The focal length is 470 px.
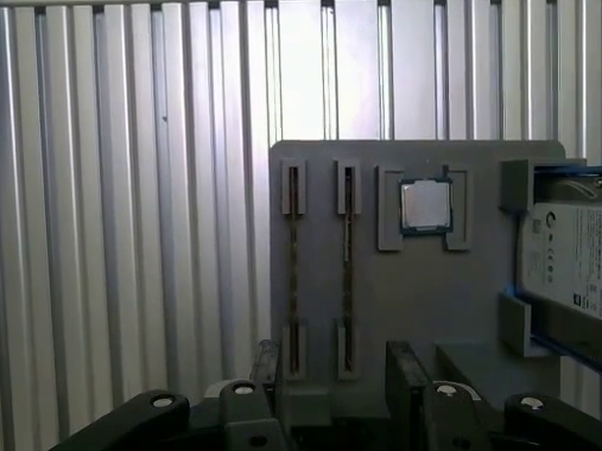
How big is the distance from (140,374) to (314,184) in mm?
182

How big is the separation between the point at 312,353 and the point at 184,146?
0.555ft

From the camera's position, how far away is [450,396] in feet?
0.35

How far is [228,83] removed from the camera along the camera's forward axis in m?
0.32

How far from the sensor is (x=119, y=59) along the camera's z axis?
1.045ft

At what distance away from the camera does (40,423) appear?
1.106 ft

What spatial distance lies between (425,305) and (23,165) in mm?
297

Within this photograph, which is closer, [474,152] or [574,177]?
[574,177]

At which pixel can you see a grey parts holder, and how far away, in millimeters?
[467,298], 330 millimeters

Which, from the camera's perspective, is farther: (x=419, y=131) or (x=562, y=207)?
(x=419, y=131)

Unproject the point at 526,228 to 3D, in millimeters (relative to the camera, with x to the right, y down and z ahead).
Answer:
(149, 2, 309)

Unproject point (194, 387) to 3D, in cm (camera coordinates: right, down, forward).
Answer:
(-7.6, 11.5, 33.6)

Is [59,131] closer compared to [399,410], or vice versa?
[399,410]

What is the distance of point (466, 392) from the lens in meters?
0.11

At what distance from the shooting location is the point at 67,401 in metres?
0.34

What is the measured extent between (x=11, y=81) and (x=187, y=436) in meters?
0.31

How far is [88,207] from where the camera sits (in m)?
0.33

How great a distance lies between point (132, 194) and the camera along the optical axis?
32.5cm
